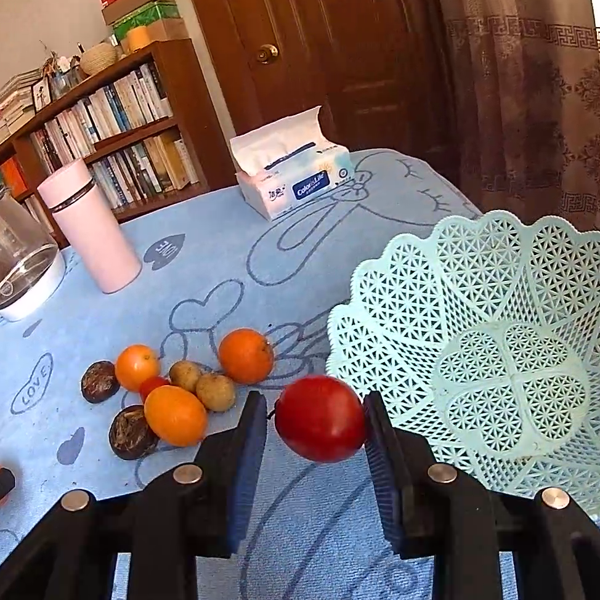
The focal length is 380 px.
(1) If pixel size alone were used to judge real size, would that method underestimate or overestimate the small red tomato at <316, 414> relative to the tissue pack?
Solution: overestimate
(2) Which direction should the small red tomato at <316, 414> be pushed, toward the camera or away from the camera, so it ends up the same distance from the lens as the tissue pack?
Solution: away from the camera
